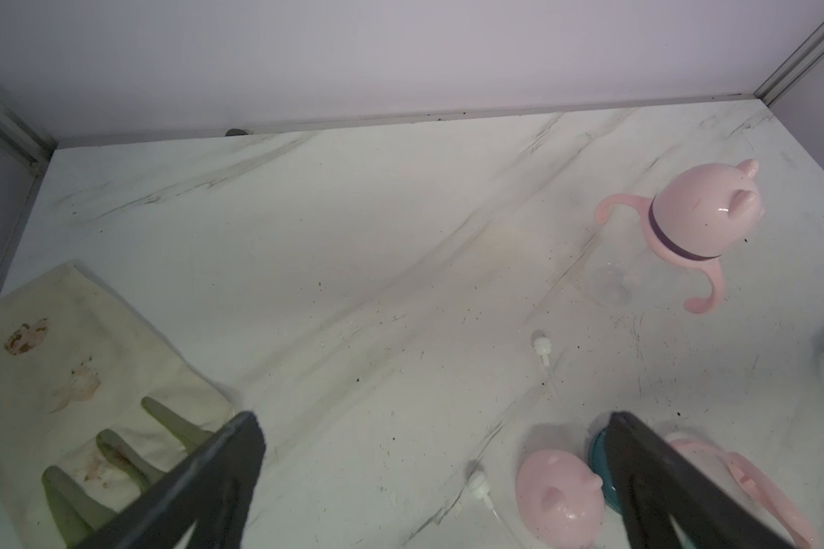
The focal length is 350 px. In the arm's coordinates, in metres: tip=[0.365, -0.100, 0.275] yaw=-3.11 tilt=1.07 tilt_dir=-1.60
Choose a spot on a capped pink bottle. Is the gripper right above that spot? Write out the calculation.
Capped pink bottle: at (702, 221)
Going straight down, the gripper lands at: (408, 470)
Offset right in the image: about 0.218 m
Offset up in the image: about 0.149 m
Image right, in the arm's axes = (cos(yaw), sin(yaw)) = (cos(-3.11), sin(-3.11)) = (-1.000, -0.032)
Image up, in the arm's axes = (-sin(yaw), cos(yaw)) = (0.032, -1.000)
Move = offset right * image right + offset up * image up = 0.218 * (-1.000, -0.032) + 0.149 * (0.032, -1.000) = (-0.213, -0.156) m
New position = tip + move = (0.365, -0.100) + (-0.213, -0.156) = (0.152, -0.256) m
Length of the move = sqrt((-0.213)^2 + (-0.156)^2) = 0.264 m
Lined up (within 0.02 m)? 0.264 >= 0.02, so no
